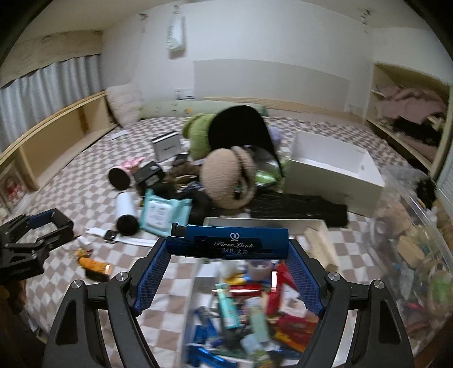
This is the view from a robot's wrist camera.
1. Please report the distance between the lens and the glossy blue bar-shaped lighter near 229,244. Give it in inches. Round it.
4 in
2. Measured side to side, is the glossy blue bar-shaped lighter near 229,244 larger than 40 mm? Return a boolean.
False
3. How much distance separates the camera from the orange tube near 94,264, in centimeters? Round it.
30 cm
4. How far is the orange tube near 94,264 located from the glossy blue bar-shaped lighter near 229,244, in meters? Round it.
0.40 m
